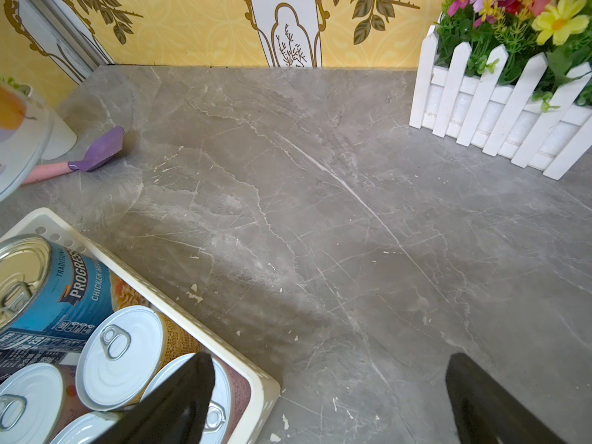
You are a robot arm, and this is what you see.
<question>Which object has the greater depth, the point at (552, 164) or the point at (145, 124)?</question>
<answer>point at (145, 124)</answer>
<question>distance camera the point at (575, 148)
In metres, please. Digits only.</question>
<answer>0.240</answer>
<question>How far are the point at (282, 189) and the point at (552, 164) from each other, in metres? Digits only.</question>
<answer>0.344</answer>
